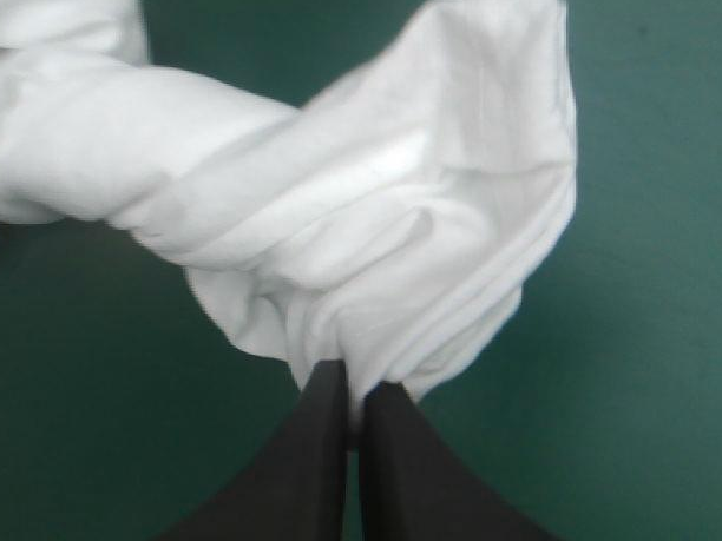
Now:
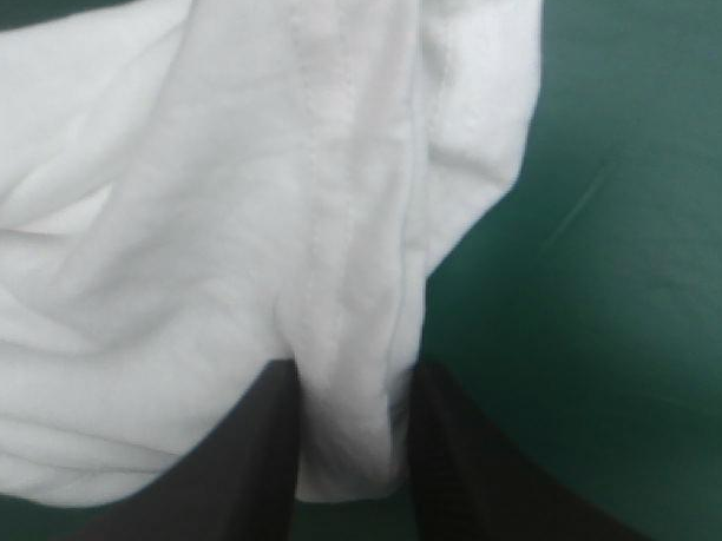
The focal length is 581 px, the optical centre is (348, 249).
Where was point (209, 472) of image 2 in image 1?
on the gripper
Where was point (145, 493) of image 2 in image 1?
on the gripper
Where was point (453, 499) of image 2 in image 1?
on the gripper
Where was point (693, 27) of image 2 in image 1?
out of view
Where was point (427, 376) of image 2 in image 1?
on the gripper
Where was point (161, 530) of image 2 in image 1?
on the gripper
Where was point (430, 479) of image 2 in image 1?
on the gripper
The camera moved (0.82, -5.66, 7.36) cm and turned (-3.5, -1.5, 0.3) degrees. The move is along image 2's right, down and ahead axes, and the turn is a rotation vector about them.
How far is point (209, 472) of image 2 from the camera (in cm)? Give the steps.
Same point in image 1: it moves with the camera, so can't triangulate
Depth by eye ~ 7.8 cm
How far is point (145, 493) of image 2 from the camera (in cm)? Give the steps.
Same point in image 1: it moves with the camera, so can't triangulate
Depth by eye ~ 7.3 cm
